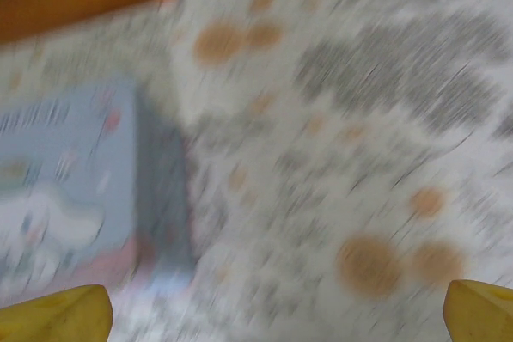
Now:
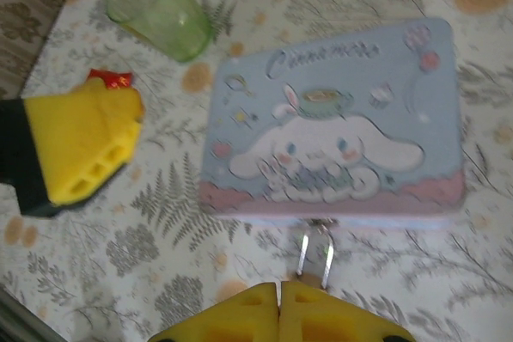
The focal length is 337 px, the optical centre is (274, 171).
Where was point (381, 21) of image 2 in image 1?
[132, 76]
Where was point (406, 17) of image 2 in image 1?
[154, 71]
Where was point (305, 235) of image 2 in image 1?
hidden
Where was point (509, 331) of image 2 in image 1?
out of view
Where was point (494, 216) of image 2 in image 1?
[231, 266]
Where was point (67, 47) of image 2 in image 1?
out of view
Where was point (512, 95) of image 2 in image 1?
[242, 141]
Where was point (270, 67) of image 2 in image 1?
out of view
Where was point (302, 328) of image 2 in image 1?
on the gripper
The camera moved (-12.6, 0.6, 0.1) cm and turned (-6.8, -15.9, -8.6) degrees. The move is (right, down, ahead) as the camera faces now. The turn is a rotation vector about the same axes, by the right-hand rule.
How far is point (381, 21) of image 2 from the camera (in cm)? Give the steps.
In image 1: (132, 76)
Lens distortion: small
Without the rotation = (132, 76) rotated by (6.8, 15.9, 8.6) degrees = (247, 26)
Disparity in x = 247 - 381 = -134 px
Pixels from centre = 247 - 274 = -27 px
Depth = (focal length * move right - pixels from centre * move ahead) / disparity = (337 * (-12.6) - (-27) * 0.1) / (-134) = (-4246.2 - (-2.7)) / (-134) = -4243.5 / (-134) = 31.7 cm
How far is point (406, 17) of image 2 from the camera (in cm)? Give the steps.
In image 1: (154, 71)
Lens distortion: small
Without the rotation = (154, 71) rotated by (6.8, 15.9, 8.6) degrees = (268, 22)
Disparity in x = 268 - 406 = -138 px
Pixels from centre = 268 - 274 = -6 px
Depth = (focal length * move right - pixels from centre * move ahead) / disparity = (337 * (-12.6) - (-6) * 0.1) / (-138) = (-4246.2 - (-0.6)) / (-138) = -4245.6 / (-138) = 30.8 cm
